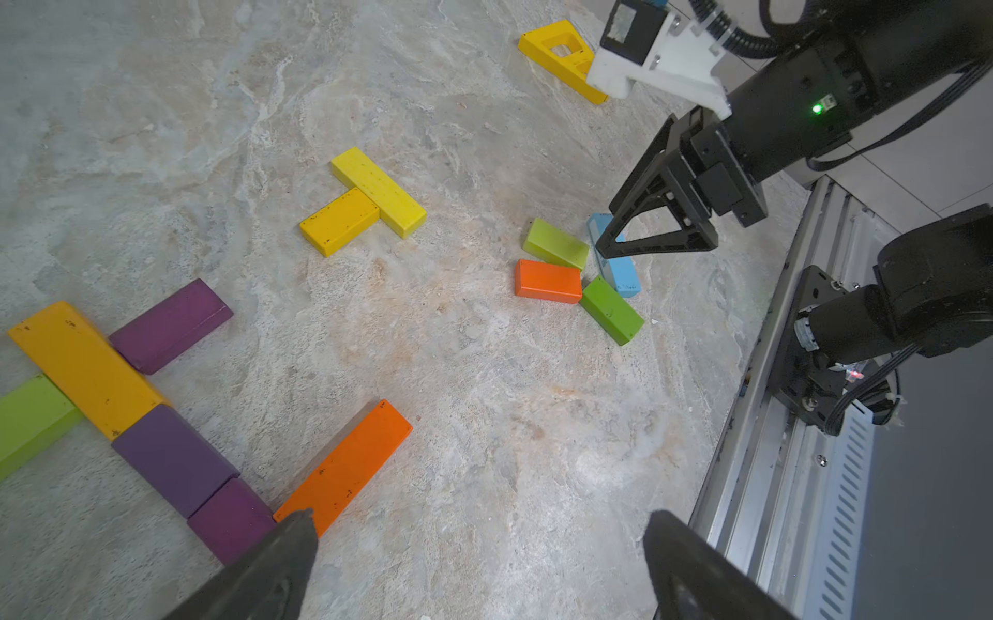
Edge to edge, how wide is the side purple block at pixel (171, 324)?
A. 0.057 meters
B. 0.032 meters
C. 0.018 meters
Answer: B. 0.032 meters
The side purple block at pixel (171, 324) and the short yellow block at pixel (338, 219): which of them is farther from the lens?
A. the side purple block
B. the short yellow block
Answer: B. the short yellow block
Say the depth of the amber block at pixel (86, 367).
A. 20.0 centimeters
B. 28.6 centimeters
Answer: A. 20.0 centimeters
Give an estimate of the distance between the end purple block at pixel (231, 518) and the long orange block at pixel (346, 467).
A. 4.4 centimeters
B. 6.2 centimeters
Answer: B. 6.2 centimeters
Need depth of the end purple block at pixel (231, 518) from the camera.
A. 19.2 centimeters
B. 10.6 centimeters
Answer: A. 19.2 centimeters
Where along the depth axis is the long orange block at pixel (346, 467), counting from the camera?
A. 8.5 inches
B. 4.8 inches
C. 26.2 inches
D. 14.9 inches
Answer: A. 8.5 inches
